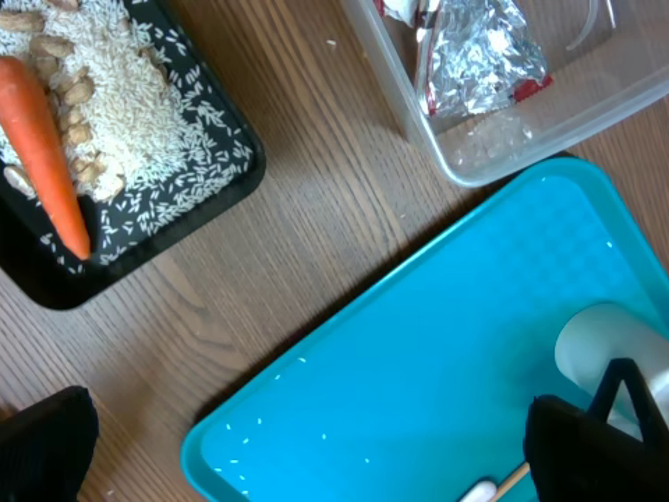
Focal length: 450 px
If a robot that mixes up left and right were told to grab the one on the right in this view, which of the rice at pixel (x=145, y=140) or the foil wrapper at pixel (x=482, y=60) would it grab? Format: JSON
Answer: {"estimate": "the rice"}
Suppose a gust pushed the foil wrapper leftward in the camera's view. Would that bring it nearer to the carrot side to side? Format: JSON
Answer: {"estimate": "yes"}
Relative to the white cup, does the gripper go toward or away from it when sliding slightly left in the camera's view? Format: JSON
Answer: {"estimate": "away from"}
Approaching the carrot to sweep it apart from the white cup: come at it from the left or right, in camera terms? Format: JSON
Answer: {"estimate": "right"}
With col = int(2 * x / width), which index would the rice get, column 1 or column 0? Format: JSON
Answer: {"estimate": "column 0"}
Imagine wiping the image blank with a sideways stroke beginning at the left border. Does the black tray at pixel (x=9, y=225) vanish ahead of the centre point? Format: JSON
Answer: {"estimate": "yes"}
